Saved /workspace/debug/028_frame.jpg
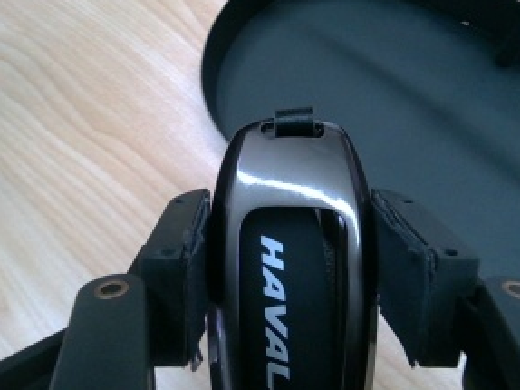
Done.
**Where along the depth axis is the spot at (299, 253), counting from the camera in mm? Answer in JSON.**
{"value_mm": 85}

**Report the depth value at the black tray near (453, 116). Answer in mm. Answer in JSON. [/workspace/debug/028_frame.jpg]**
{"value_mm": 226}

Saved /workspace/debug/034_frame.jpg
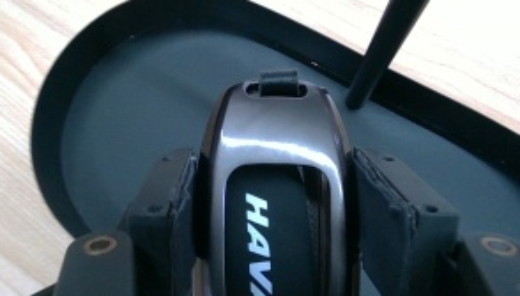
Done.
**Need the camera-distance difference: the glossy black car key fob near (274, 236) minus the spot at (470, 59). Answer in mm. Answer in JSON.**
{"value_mm": -144}

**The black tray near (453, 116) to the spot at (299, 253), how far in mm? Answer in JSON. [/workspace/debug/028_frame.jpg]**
{"value_mm": 183}

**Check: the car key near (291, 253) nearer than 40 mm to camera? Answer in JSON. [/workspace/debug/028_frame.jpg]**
{"value": false}

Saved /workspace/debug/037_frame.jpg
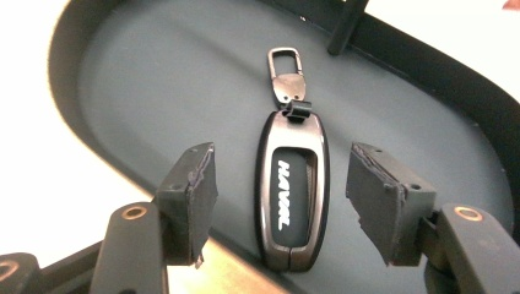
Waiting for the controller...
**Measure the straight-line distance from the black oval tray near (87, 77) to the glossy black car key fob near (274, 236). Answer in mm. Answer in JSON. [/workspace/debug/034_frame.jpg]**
{"value_mm": 195}

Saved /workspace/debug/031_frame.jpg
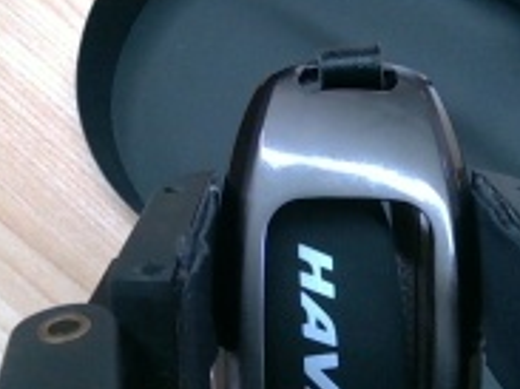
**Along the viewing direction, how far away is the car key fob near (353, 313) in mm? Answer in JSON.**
{"value_mm": 85}

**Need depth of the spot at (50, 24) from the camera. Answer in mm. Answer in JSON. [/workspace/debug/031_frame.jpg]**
{"value_mm": 273}

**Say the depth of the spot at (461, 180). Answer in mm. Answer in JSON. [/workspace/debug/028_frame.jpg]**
{"value_mm": 215}

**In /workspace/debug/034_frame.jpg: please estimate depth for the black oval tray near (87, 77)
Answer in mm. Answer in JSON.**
{"value_mm": 234}

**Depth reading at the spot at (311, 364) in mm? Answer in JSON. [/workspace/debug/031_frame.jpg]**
{"value_mm": 84}

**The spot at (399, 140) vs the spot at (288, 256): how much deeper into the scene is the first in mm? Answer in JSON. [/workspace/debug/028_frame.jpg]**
{"value_mm": 143}

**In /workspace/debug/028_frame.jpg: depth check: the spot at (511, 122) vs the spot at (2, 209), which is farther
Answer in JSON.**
{"value": "spot at (2, 209)"}

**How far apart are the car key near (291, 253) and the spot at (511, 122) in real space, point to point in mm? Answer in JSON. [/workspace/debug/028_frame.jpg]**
{"value_mm": 195}

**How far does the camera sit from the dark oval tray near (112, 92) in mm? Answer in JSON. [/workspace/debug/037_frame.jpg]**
{"value_mm": 176}

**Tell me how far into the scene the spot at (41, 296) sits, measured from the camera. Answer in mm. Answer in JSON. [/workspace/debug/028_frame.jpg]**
{"value_mm": 245}

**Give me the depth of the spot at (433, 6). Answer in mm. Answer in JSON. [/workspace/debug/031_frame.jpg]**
{"value_mm": 241}

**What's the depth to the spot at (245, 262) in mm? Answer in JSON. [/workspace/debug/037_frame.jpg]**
{"value_mm": 146}

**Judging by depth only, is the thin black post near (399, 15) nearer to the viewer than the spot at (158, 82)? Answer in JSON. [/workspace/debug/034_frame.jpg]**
{"value": true}

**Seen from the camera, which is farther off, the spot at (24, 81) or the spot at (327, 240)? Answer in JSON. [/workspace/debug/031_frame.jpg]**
{"value": "spot at (24, 81)"}

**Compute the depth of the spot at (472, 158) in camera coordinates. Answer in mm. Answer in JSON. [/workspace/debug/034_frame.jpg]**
{"value_mm": 211}

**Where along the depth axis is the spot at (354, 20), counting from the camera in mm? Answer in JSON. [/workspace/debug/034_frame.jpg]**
{"value_mm": 241}

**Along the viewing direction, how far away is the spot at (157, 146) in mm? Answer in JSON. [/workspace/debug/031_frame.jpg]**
{"value_mm": 248}

